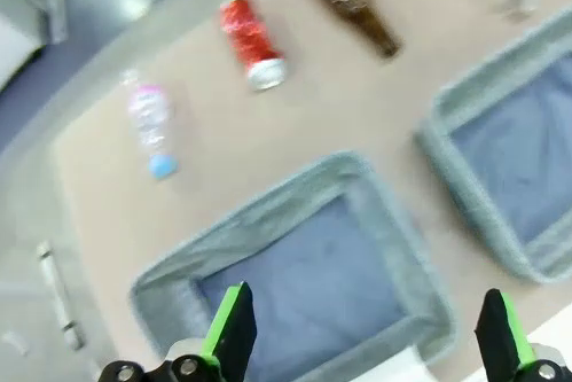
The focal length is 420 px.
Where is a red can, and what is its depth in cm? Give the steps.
Position in the image: (250, 43)
Endpoints: (235, 52), (269, 35)
Size in pixels = sqrt((269 - 235)^2 + (52 - 35)^2) = 38 px
Real size ≈ 4.8 cm
Distance from the camera = focal length * real size / size in pixels = 420 * 4.8 / 38 = 53.1 cm
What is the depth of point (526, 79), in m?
0.46
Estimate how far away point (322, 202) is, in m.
0.46
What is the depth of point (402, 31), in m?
0.51
